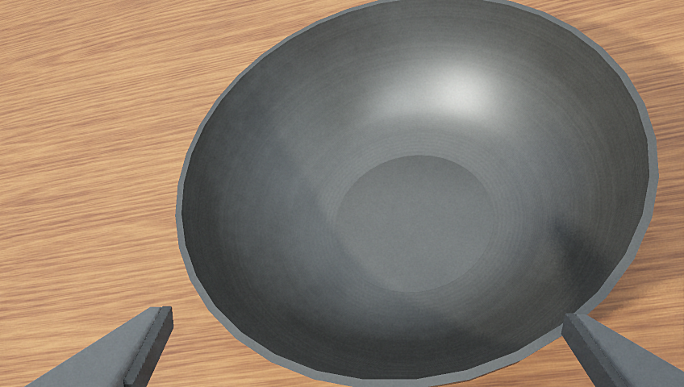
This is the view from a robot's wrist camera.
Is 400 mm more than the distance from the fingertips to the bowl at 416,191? Yes
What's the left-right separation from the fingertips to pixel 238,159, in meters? Left: 0.057 m
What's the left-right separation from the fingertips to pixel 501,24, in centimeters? Right: 7.6 cm
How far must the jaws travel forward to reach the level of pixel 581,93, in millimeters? Around 142 mm
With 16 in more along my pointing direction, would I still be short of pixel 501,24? No
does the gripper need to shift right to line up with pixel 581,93 Yes
